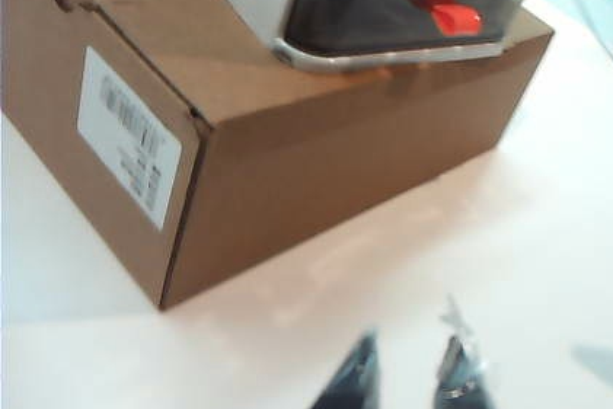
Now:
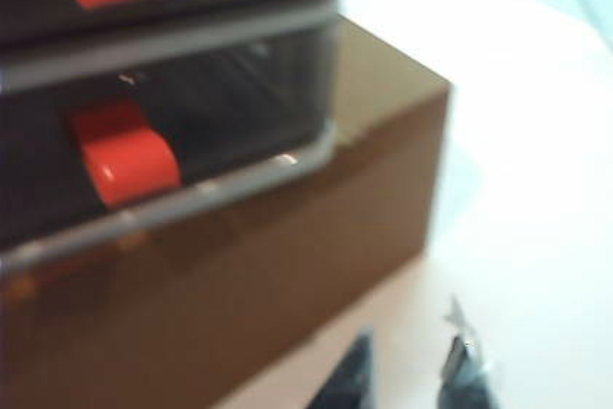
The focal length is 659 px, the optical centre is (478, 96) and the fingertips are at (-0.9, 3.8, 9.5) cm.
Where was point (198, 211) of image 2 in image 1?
[449, 60]
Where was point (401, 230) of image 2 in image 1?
[497, 121]
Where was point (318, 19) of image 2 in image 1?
out of view
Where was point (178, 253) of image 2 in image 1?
[435, 82]
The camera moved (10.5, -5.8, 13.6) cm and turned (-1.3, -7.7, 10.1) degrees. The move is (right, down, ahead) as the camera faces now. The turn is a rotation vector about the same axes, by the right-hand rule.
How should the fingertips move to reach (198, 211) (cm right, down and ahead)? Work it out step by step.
Match in image 1: (449, 60)
Lens distortion: small
Corrected for the turn = (449, 60) rotated by (1.3, 7.7, -10.1) degrees = (530, 43)
Disparity in x = 530 − 198 = 332 px
Pixels from centre = 530 − 478 = 52 px
Depth = (focal length × move right − pixels from centre × move ahead) / disparity = (659 × 10.5 − 52 × 13.6) / 332 = (6919.5 − 707.2) / 332 = 6212.3 / 332 = 18.7 cm
Right of the camera = (x − centre x) × depth / focal length = (198 − 478) × 18.7 / 659 = -7.9 cm
Down from the camera = (y − centre y) × depth / focal length = (211 − 96) × 18.7 / 659 = 3.3 cm
Offset = (right, down, depth) − fingertips = (-7.9, 3.3, 18.7) − (-0.9, 3.8, 9.5) = (-7.0, -0.5, 9.2) cm
Is that point where the fingertips would close? no
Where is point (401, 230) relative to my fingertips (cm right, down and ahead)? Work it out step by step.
Match in image 1: (497, 121)
Lens distortion: small
Corrected for the turn = (497, 121) rotated by (1.3, 7.7, -10.1) degrees = (589, 95)
Disparity in x = 589 − 401 = 188 px
Pixels from centre = 589 − 478 = 111 px
Depth = (focal length × move right − pixels from centre × move ahead) / disparity = (659 × 10.5 − 111 × 13.6) / 188 = (6919.5 − 1509.6) / 188 = 5409.9 / 188 = 28.8 cm
Right of the camera = (x − centre x) × depth / focal length = (401 − 478) × 28.8 / 659 = -3.4 cm
Down from the camera = (y − centre y) × depth / focal length = (230 − 96) × 28.8 / 659 = 5.9 cm
Offset = (right, down, depth) − fingertips = (-3.4, 5.9, 28.8) − (-0.9, 3.8, 9.5) = (-2.5, 2.1, 19.3) cm
Is that point where the fingertips would close? no
